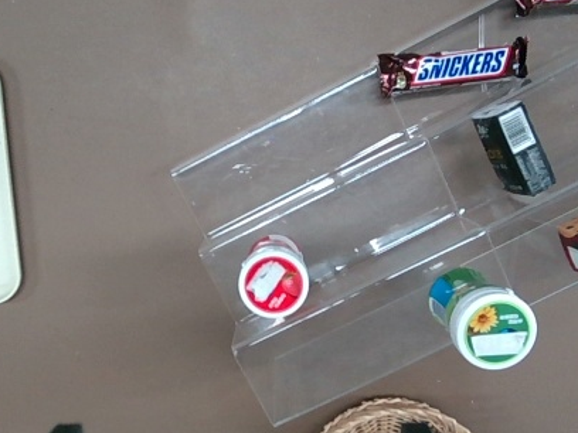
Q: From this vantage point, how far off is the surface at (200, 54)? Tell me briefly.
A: From the lens, the surface at (200, 54) is about 21.9 inches away.
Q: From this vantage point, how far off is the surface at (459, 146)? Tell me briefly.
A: From the lens, the surface at (459, 146) is about 22.2 inches away.
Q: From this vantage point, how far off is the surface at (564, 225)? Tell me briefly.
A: From the lens, the surface at (564, 225) is about 17.1 inches away.
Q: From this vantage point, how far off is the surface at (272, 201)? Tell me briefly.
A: From the lens, the surface at (272, 201) is about 22.4 inches away.
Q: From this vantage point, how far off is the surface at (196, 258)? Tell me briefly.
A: From the lens, the surface at (196, 258) is about 23.0 inches away.
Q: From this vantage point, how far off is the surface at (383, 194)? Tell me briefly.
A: From the lens, the surface at (383, 194) is about 22.6 inches away.
